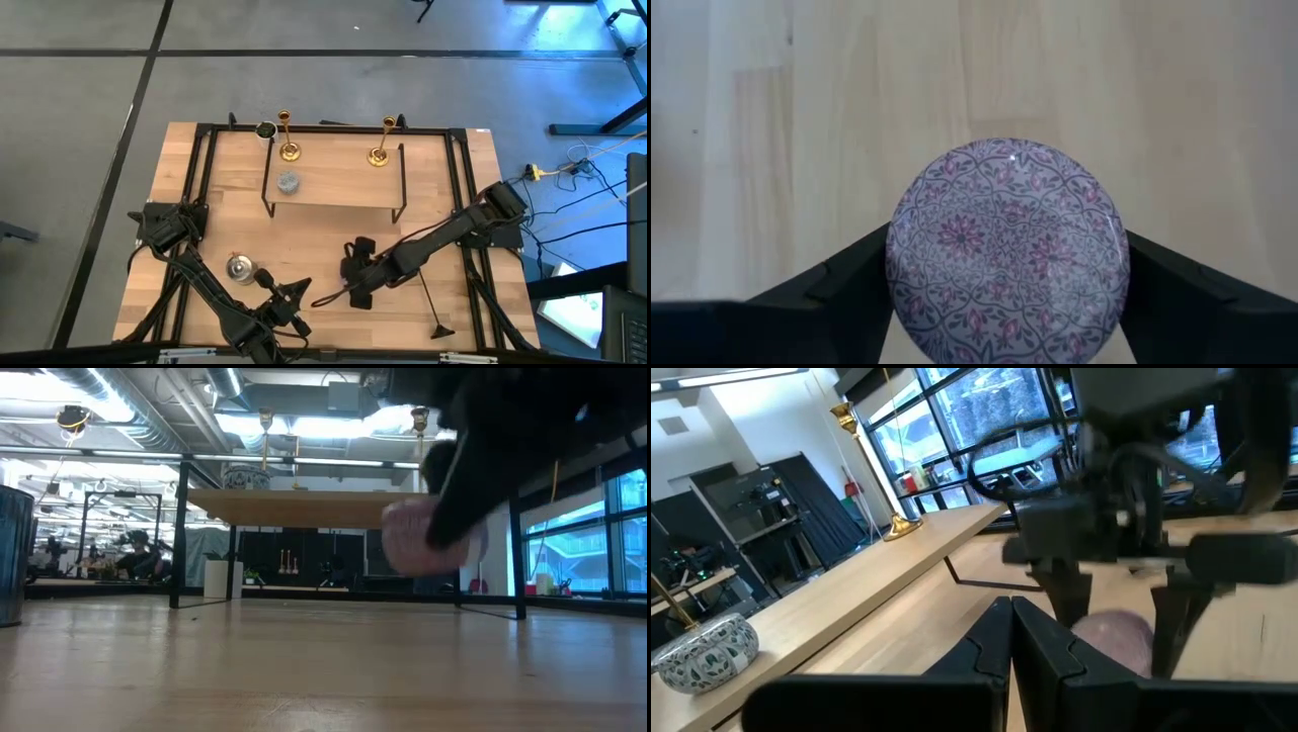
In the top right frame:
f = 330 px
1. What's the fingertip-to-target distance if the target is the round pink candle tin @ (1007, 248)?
31 mm
